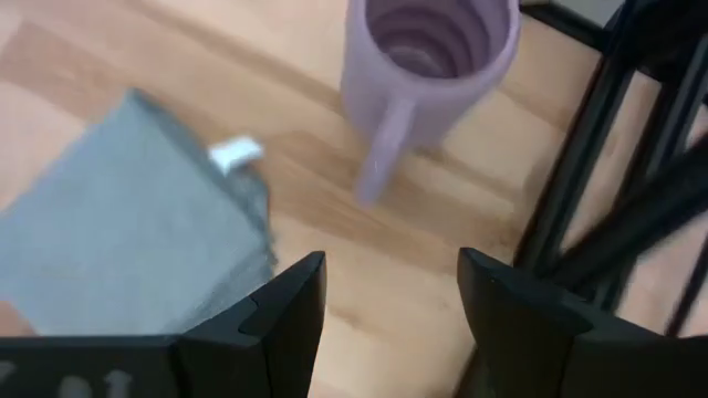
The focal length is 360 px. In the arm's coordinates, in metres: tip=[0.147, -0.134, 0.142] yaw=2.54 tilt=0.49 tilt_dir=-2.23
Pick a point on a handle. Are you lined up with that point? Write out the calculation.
Handle: at (376, 166)
Going straight down, the gripper lands at: (366, 259)
Offset right in the picture ≈ 0.001 m
Offset up in the picture ≈ 0.048 m
Picture right, in the arm's axes = (cos(yaw), sin(yaw)) = (cos(2.54), sin(2.54)) = (-0.824, 0.566)
Picture up, in the arm's axes = (-sin(yaw), cos(yaw)) = (-0.566, -0.824)
Move = offset right · picture right + offset up · picture up = 0.001 · (-0.824, 0.566) + 0.048 · (-0.566, -0.824) = (-0.028, -0.039) m
Target = tip + move = (0.147, -0.134) + (-0.028, -0.039) = (0.119, -0.173) m
Distance to move = √((-0.028)² + (-0.039)²) = 0.048 m
Lined up (within 0.02 m)? 0.048 ≥ 0.02, so no
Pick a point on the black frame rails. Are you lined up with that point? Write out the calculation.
Black frame rails: at (575, 199)
Going straight down, the gripper lands at: (366, 259)
Offset right in the picture ≈ 0.156 m
Offset up in the picture ≈ 0.044 m
Picture right, in the arm's axes = (cos(yaw), sin(yaw)) = (cos(2.54), sin(2.54)) = (-0.824, 0.566)
Picture up, in the arm's axes = (-sin(yaw), cos(yaw)) = (-0.566, -0.824)
Move = offset right · picture right + offset up · picture up = 0.156 · (-0.824, 0.566) + 0.044 · (-0.566, -0.824) = (-0.153, 0.052) m
Target = tip + move = (0.147, -0.134) + (-0.153, 0.052) = (-0.006, -0.082) m
Distance to move = √((-0.153)² + 0.052²) = 0.162 m
Lined up (within 0.02 m)? 0.162 ≥ 0.02, so no
